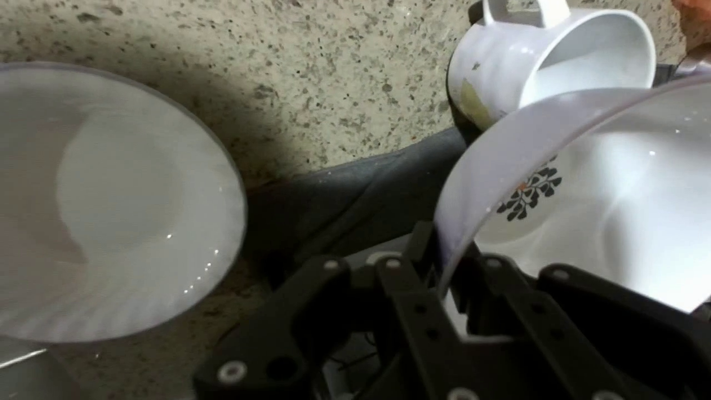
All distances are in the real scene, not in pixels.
Question: how far between the spot at (674, 201) and the spot at (503, 344)
Answer: Best guess: 13.2 centimetres.

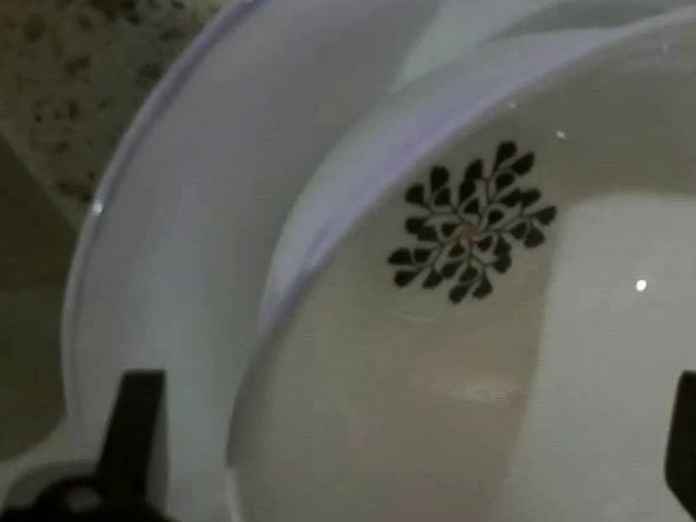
Question: how far between the spot at (162, 437) and the spot at (666, 326)
Answer: Best guess: 14.1 centimetres.

